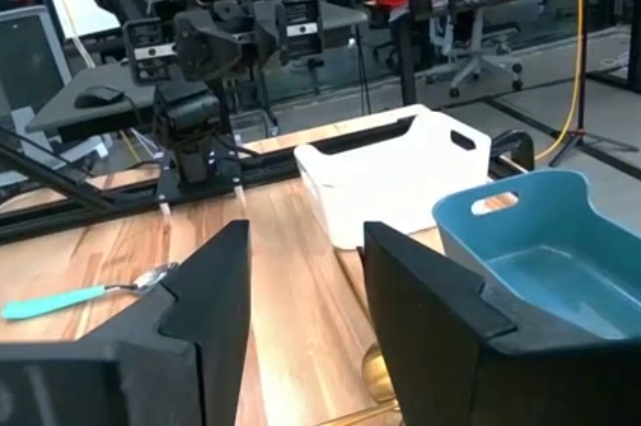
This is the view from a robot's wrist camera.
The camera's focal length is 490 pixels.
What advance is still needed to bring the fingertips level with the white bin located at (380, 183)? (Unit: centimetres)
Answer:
35.8
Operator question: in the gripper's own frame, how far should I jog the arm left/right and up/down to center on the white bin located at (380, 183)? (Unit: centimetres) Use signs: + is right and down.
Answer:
+10.3, +14.8
